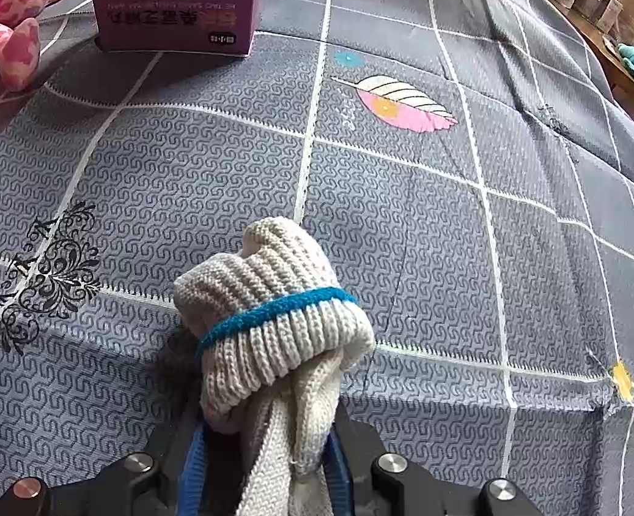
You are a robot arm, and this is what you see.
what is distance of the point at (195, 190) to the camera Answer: It's about 15.8 centimetres away.
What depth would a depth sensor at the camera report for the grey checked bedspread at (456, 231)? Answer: Roughly 18.1 centimetres from the viewpoint.
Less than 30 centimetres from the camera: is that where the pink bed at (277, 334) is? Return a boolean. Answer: I'd need a view that shows the pink bed, and this one doesn't.
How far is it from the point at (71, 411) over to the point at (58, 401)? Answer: It's about 0.6 centimetres.
